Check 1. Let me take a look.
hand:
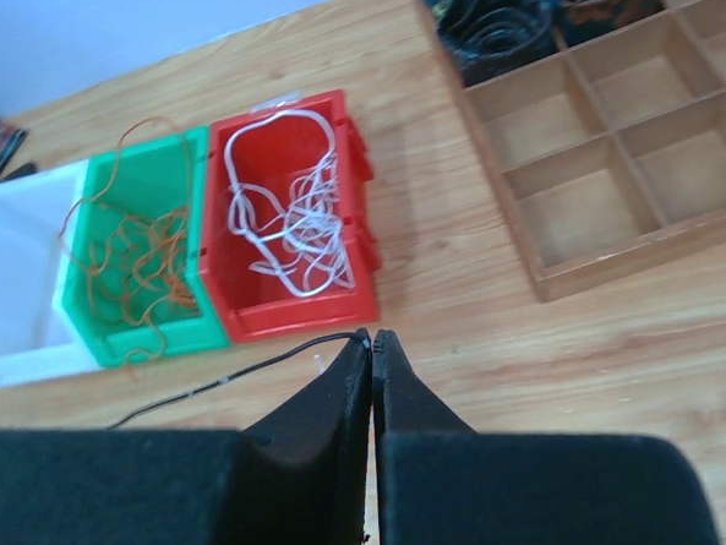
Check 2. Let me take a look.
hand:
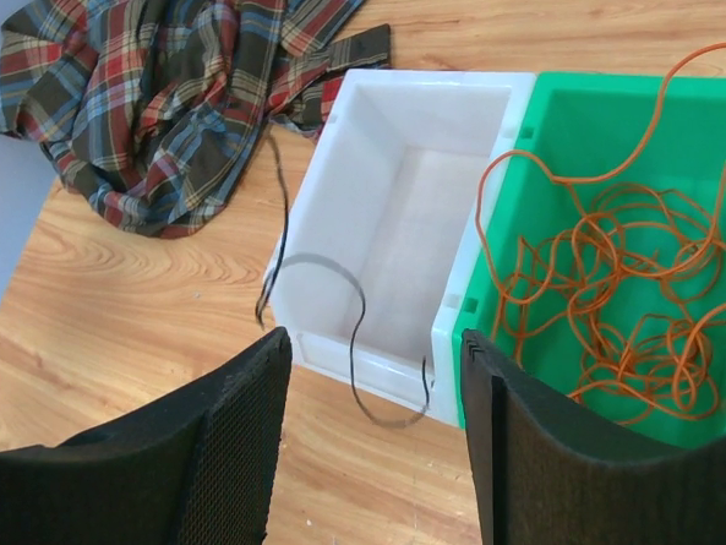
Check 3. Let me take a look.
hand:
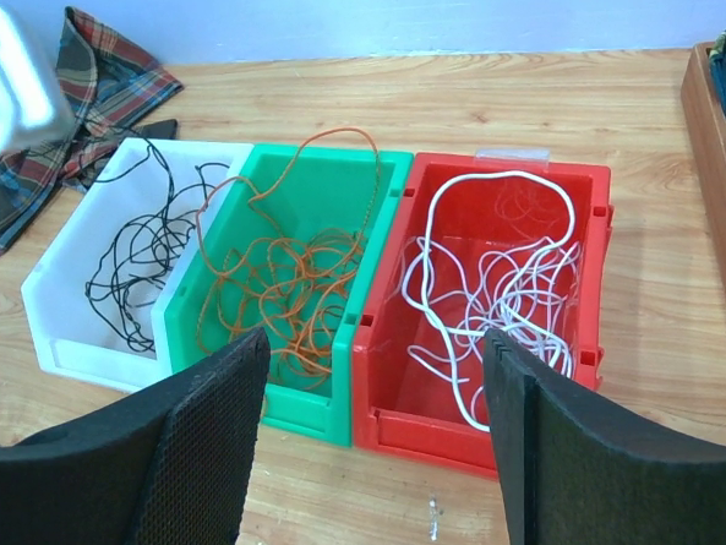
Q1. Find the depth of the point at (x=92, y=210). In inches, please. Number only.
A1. 15.8

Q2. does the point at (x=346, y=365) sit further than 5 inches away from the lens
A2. Yes.

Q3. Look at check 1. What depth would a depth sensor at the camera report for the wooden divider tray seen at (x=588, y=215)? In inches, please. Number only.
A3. 15.3

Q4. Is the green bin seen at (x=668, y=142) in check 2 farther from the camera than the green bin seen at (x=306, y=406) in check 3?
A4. No.

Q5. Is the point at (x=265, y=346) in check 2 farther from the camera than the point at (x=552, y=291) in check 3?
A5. No.

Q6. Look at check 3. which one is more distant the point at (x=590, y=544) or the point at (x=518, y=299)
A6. point at (x=518, y=299)

